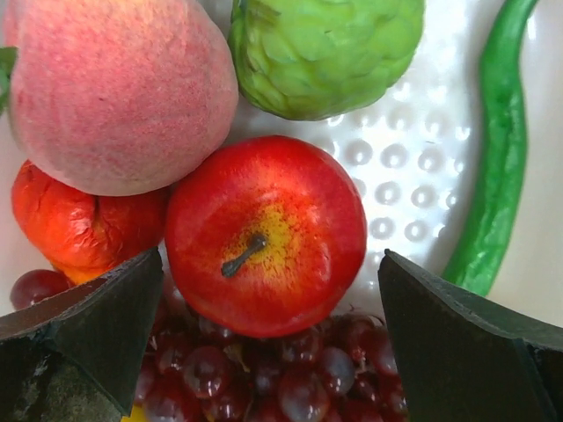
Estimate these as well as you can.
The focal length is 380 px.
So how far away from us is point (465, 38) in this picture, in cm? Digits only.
17.8
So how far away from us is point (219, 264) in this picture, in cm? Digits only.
12.6
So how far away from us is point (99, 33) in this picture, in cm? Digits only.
8.6
